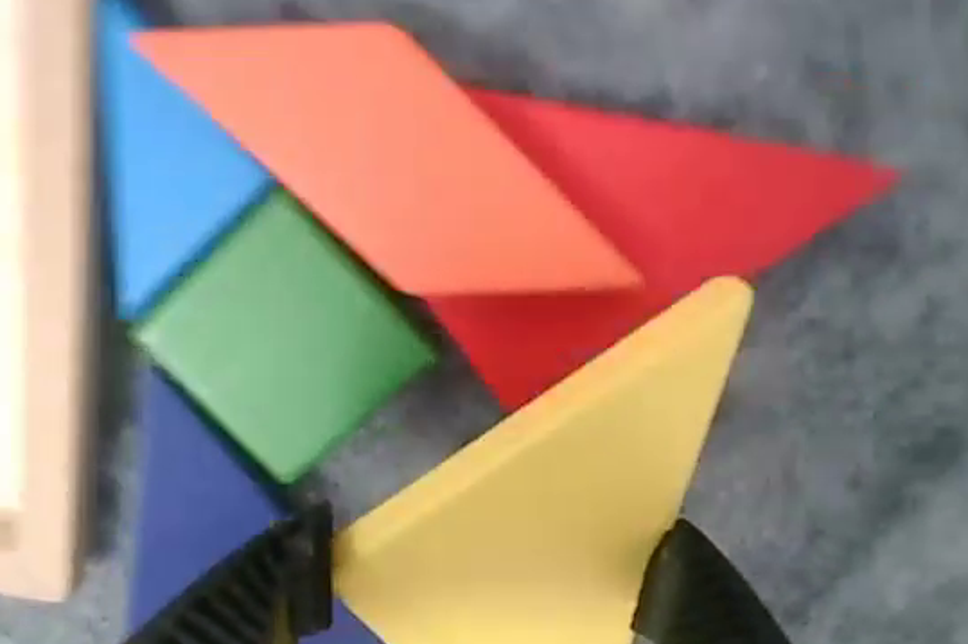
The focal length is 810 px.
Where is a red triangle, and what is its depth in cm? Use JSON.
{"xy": [694, 203], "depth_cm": 11.7}
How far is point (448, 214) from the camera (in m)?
0.113
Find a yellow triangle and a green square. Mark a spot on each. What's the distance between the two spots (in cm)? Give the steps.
Yellow triangle: at (498, 571), depth ≈ 12.0 cm
Green square: at (279, 334), depth ≈ 12.6 cm
Gap across the image ≈ 4.8 cm
Depth gap = 12.6 − 12.0 = 0.6 cm
Total distance = √(gap across the image² + depth gap²) = √(4.8² + 0.6²) = 4.8 cm
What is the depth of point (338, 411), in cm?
12.9
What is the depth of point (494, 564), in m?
0.119
